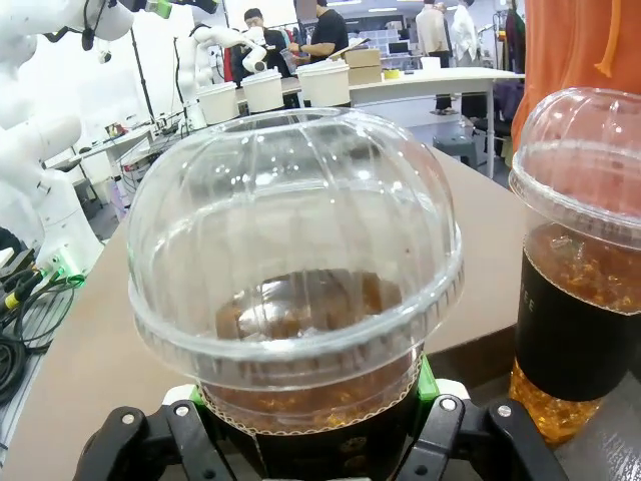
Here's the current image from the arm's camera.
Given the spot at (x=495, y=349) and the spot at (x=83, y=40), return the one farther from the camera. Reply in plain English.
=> The spot at (x=83, y=40) is further.
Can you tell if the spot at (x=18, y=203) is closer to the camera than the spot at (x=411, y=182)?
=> No
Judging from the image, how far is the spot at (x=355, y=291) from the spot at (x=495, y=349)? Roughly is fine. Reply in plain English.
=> I get 177 mm.
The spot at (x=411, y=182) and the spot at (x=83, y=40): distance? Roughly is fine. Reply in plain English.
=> That's roughly 652 mm.
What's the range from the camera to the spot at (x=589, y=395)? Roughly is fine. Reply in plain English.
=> I'd estimate 124 mm.
